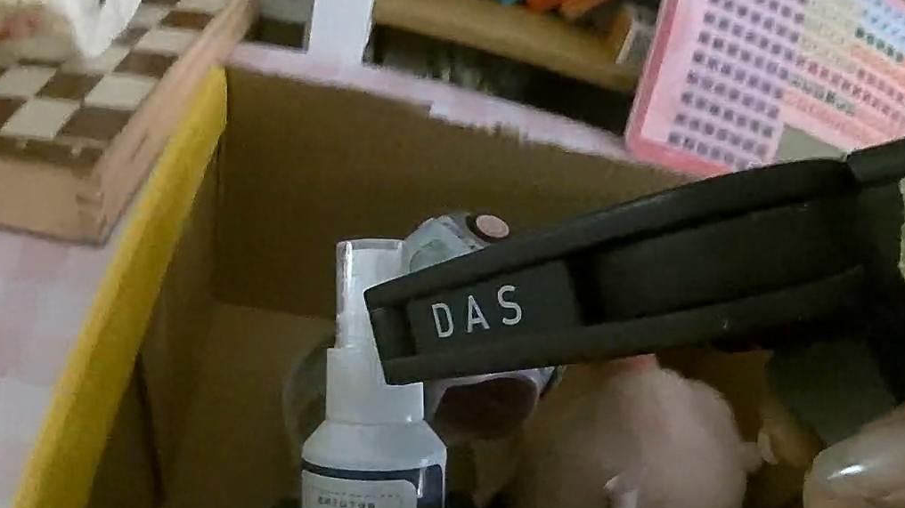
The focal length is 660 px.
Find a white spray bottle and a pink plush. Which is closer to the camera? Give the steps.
White spray bottle: at (374, 465), depth ≈ 12.0 cm
Pink plush: at (636, 461), depth ≈ 18.3 cm
Compare the depths: 12.0 < 18.3
Closer to the camera: white spray bottle
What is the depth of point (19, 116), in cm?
27.6
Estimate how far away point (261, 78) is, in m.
0.20
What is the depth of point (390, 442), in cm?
12.3
